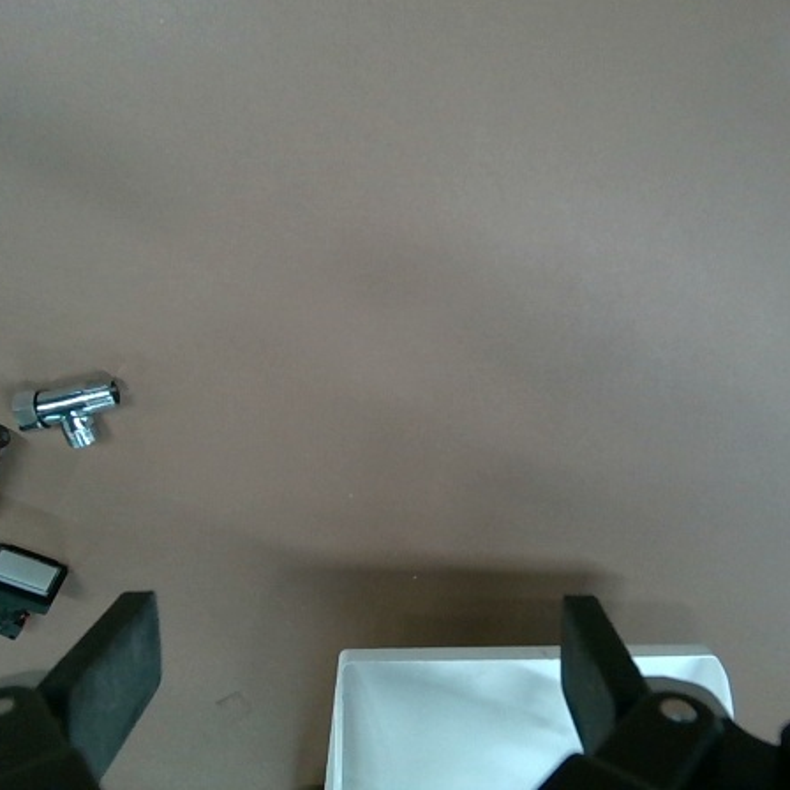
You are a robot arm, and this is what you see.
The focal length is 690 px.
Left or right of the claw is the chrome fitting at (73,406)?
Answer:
left
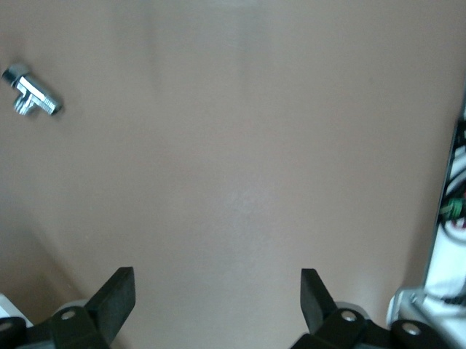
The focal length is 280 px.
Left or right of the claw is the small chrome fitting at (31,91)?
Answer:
left
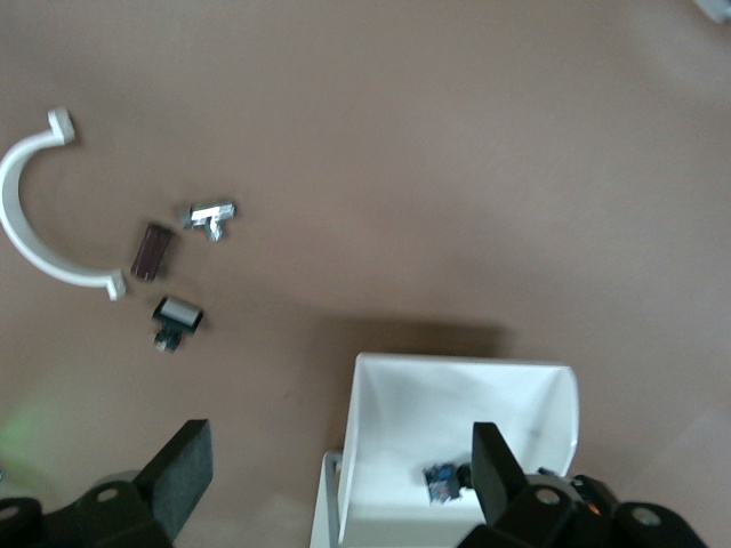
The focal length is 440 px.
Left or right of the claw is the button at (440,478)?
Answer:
right
